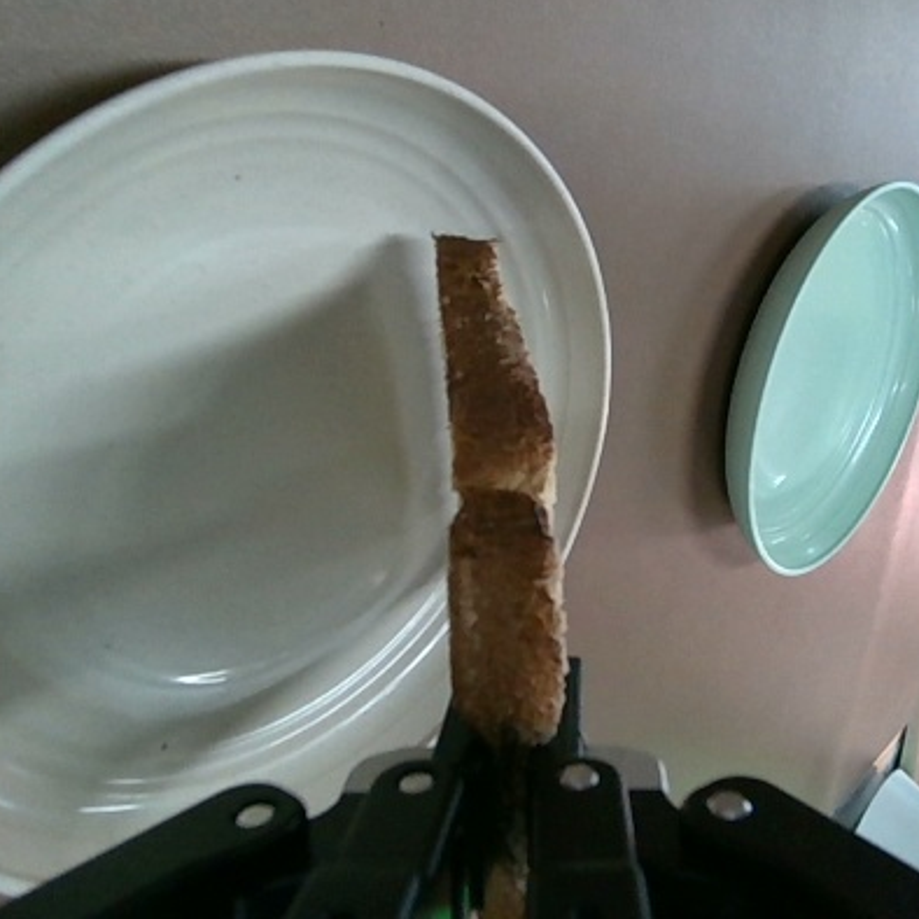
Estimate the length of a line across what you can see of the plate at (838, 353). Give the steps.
Physical size ≈ 19.7 cm
Edge pixels: (769, 564), (896, 182)
Apparent size = √((896 - 769)² + (564 - 182)²) = 403 px
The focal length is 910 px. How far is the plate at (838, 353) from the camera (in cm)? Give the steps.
Distance from the camera = focal length · physical size / apparent size = 910 · 19.7 / 403 = 44.5 cm
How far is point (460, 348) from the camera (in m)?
0.165
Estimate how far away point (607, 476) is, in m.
0.352
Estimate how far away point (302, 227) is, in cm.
21.0
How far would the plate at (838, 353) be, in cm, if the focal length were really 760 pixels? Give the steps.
Distance from the camera = focal length · physical size / apparent size = 760 · 19.7 / 403 = 37.2 cm
